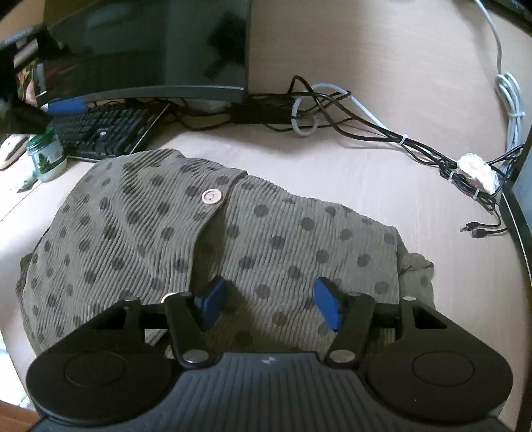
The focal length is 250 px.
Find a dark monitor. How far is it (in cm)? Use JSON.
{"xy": [149, 50], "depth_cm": 24.6}
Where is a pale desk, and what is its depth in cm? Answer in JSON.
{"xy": [382, 185], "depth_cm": 27.9}
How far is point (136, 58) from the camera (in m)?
0.261
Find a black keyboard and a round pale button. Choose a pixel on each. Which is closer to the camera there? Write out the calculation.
Black keyboard: pixel (103, 132), depth ≈ 33.4 cm
Round pale button: pixel (211, 196), depth ≈ 15.1 cm
Comparison: 15.1 < 33.4
Closer: round pale button
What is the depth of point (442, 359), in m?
0.044
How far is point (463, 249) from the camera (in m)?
0.202
